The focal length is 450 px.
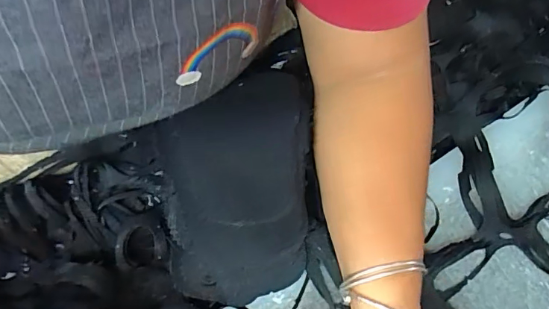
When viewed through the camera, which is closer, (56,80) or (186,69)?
(56,80)

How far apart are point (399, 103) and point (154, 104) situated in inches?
7.06

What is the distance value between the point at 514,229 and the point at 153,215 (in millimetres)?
301

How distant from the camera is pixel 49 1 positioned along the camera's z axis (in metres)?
0.202

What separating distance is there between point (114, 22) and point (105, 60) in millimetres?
24

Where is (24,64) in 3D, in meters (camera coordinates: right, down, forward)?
(-0.125, -0.045, 0.223)

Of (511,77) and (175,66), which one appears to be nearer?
(175,66)

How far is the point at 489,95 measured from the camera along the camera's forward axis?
16.02 inches

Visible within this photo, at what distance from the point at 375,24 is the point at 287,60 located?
12.4cm

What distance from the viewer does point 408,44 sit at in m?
0.342

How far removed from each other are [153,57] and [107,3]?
0.149 ft

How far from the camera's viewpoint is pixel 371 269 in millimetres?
317

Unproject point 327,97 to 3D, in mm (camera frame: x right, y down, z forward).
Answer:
(42, -46, 357)

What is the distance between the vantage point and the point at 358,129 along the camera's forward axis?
1.121ft

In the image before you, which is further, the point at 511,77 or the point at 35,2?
the point at 511,77

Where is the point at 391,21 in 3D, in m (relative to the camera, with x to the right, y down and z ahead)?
(0.084, -0.095, 0.318)

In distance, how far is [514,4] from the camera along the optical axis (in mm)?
438

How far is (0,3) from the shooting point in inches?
7.63

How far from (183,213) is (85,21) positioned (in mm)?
158

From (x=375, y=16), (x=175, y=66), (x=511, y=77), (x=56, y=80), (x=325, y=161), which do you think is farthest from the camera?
(x=511, y=77)

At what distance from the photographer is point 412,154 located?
13.19 inches

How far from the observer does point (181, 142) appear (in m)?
0.337

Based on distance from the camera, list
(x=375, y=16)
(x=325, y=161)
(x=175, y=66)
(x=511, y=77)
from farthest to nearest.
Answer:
(x=511, y=77)
(x=325, y=161)
(x=375, y=16)
(x=175, y=66)
